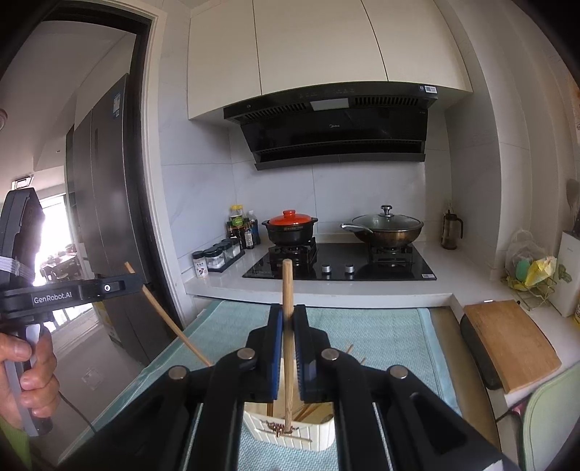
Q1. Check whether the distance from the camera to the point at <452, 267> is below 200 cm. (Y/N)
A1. Y

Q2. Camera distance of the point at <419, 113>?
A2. 71.0 cm

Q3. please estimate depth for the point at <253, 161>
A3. 122.2 cm

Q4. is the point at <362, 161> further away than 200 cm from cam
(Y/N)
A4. N

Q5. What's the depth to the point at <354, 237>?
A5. 118.4 cm

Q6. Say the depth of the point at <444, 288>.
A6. 60.4 cm

